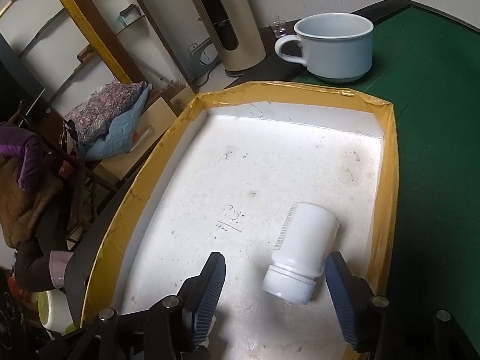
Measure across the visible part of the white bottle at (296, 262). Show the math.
Actual span ≈ 5.7 cm
Opposite edges: (283, 298), (319, 206)
Apparent span = sqrt((319 - 283)^2 + (298 - 206)^2) = 99 px
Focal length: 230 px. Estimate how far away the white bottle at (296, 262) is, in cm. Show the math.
Depth = focal length * actual span / apparent span = 230 * 5.7 / 99 = 13.2 cm
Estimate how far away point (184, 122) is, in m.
0.20
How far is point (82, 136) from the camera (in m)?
0.88
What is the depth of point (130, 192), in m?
0.16
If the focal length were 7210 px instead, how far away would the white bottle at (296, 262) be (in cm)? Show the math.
Depth = focal length * actual span / apparent span = 7210 * 5.7 / 99 = 415.1 cm
